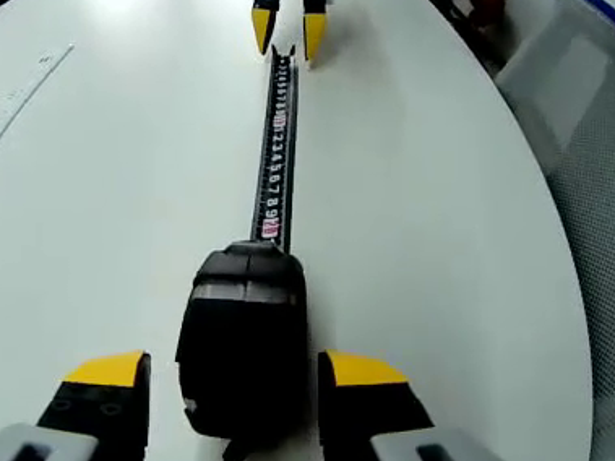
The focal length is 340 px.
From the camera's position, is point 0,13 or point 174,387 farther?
point 0,13

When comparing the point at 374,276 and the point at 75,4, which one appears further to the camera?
the point at 75,4

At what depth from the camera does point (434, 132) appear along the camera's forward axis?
0.953 feet

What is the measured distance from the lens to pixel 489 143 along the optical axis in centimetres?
29.0

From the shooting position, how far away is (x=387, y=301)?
8.04 inches

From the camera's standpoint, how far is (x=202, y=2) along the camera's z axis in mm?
432

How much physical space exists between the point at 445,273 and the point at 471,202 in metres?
0.07

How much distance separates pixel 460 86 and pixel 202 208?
1.017ft

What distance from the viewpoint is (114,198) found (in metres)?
0.23

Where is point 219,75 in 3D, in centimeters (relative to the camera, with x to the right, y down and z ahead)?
(-8.6, -15.8, 31.5)

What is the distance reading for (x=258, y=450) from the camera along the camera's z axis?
15.3cm

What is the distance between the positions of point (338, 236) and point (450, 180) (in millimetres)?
111

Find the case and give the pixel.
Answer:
[244, 340]

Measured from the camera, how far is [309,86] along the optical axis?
0.31 meters

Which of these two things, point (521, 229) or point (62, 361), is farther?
point (521, 229)

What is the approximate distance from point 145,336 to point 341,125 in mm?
223

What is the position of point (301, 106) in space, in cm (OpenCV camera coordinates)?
(-0.4, -11.1, 29.4)

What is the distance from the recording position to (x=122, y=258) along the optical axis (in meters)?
0.20
